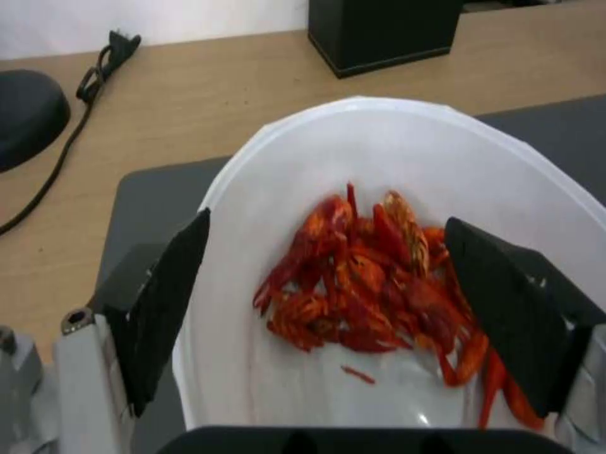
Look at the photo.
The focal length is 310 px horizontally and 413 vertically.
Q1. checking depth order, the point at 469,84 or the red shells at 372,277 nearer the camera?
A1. The red shells at 372,277.

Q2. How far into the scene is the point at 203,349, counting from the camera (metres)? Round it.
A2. Roughly 0.14 metres.

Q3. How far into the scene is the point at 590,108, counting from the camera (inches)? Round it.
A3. Roughly 16 inches.

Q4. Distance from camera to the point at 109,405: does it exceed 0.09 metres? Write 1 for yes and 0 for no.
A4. 0

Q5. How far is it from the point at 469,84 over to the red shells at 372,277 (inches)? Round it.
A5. Roughly 14 inches.

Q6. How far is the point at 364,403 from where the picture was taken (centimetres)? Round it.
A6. Roughly 20 centimetres.

